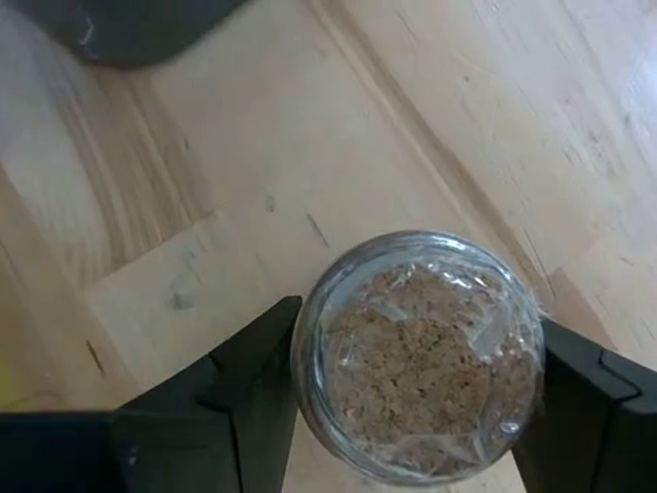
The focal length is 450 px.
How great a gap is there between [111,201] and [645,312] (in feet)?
0.49

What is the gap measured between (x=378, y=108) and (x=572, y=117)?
57 millimetres

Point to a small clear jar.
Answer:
(416,352)

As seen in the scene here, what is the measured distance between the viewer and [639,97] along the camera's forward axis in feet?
0.41

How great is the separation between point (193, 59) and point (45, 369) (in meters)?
0.09

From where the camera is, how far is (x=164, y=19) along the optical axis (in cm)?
12.3

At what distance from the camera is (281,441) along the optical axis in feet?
0.28

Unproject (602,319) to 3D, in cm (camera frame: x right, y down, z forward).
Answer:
(7.6, 2.0, 11.8)

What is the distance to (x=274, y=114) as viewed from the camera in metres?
0.12

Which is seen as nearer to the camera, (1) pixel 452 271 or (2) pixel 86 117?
(1) pixel 452 271

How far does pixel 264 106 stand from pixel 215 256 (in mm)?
43

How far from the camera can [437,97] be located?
12.4 cm

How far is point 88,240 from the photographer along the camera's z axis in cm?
11.9

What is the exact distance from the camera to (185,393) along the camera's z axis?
6.4 cm

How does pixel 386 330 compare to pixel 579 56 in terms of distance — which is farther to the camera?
pixel 579 56

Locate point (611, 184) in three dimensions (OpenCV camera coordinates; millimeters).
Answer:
(81, -18, 122)

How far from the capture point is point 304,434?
0.375 ft

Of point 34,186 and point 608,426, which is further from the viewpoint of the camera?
point 34,186
